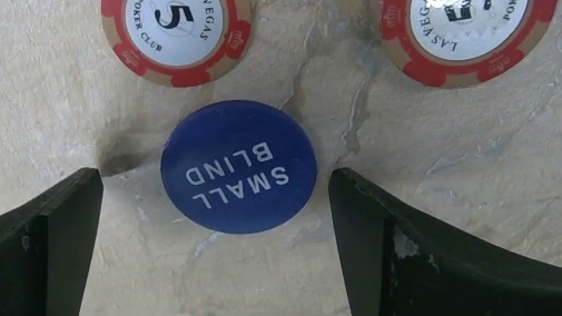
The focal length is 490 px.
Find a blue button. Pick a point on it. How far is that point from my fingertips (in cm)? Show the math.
Where the fingertips would meet: pixel (215, 178), depth ≈ 15.0 cm
Blue button: pixel (239, 159), depth ≈ 14.6 cm
Forward = object depth - fingertip depth = 14.6 - 15.0 = -0.4 cm
Right of the fingertips ≈ 0.7 cm
Down from the fingertips ≈ -0.6 cm
Distance = √(forward² + right² + down²) = √((-0.4)² + 0.7² + (-0.6)²) = 1.0 cm
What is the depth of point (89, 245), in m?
0.136
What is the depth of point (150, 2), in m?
0.126
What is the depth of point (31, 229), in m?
0.096
